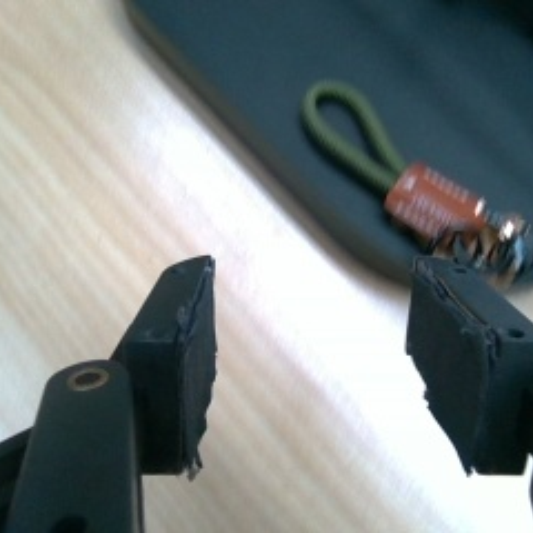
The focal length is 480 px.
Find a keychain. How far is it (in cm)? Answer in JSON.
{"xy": [465, 232], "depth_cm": 19.7}
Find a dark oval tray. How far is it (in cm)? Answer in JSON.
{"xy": [507, 85], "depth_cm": 23.5}
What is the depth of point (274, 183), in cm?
22.4
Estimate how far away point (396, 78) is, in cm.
23.8
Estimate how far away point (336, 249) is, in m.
0.214
